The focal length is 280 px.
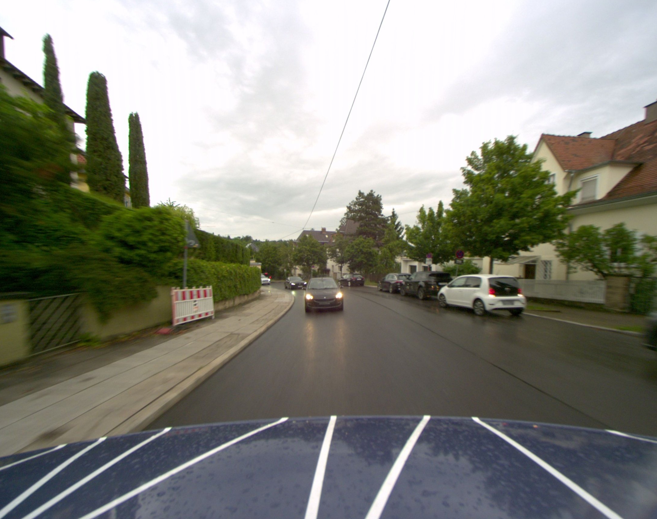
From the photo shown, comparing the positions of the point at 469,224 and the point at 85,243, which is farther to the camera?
the point at 469,224

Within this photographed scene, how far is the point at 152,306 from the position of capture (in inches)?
279

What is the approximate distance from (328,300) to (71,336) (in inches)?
304

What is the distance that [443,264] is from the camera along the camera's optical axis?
20908 mm

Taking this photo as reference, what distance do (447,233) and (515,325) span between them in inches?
325

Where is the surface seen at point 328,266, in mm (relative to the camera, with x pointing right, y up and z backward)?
(55, -1701, -58676)

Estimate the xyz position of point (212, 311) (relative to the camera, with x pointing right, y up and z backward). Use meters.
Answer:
(-4.29, -1.97, -10.28)

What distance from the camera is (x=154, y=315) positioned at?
745 centimetres

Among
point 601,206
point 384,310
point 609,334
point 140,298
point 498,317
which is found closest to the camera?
point 140,298

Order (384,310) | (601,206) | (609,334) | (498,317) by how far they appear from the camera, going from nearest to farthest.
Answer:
(609,334) → (498,317) → (384,310) → (601,206)

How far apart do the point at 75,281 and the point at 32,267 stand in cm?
157

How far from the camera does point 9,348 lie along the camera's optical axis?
165 inches

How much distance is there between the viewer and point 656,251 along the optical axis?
1079cm

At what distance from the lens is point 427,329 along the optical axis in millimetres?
7966

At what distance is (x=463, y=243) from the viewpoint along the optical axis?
1466 cm

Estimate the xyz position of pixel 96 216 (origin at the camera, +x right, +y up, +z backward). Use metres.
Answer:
(-6.60, 1.19, -8.13)

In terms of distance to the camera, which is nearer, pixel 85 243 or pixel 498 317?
pixel 85 243

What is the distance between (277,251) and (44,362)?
5911 cm

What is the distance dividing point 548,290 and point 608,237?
12.3ft

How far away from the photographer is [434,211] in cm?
1980

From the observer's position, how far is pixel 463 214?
1354cm

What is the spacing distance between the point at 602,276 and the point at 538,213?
4114mm
